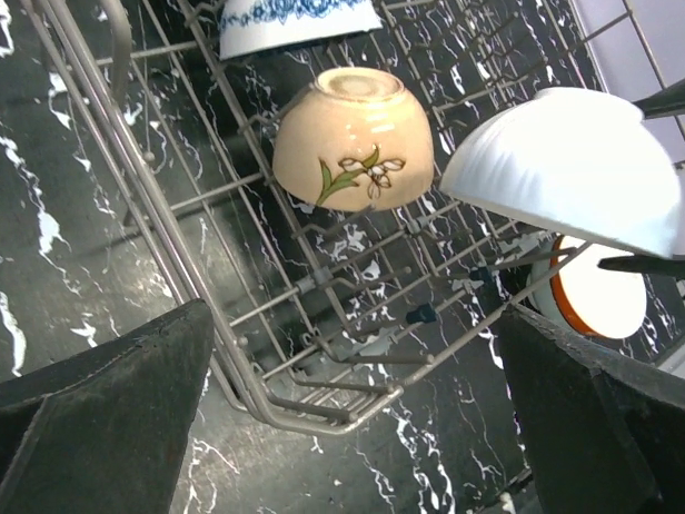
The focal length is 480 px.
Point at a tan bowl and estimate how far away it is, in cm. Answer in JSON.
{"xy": [351, 160], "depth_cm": 29.4}
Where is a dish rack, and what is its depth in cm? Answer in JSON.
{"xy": [299, 383], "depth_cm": 37.6}
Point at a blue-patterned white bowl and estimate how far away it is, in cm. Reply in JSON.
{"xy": [280, 12], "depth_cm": 28.9}
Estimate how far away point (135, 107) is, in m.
0.356
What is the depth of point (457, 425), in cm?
44.8
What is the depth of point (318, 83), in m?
0.307
